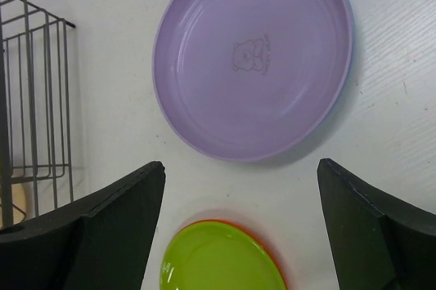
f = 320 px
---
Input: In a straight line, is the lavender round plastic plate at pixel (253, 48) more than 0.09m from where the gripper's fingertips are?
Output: Yes.
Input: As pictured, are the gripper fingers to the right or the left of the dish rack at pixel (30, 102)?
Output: Right.
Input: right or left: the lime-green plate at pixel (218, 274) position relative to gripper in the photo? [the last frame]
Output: Left.
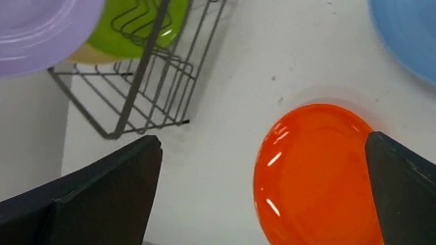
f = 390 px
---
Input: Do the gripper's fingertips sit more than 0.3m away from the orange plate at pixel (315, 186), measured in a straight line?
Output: No.
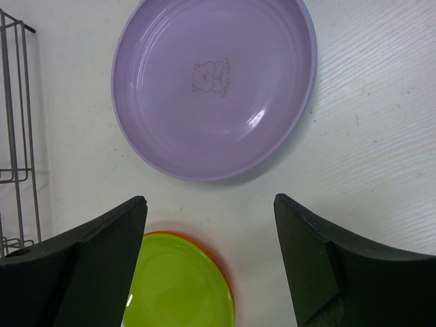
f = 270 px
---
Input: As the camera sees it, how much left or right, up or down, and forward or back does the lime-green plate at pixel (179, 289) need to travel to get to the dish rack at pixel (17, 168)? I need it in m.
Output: Left 0.246m, up 0.131m, forward 0.087m.
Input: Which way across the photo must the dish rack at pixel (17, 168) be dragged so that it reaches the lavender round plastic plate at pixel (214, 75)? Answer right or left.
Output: Right.
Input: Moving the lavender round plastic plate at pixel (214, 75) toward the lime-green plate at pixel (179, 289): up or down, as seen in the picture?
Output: Down.
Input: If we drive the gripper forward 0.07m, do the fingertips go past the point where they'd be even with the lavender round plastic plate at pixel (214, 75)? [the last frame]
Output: No.
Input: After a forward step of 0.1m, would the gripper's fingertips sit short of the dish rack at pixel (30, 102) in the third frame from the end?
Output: Yes.
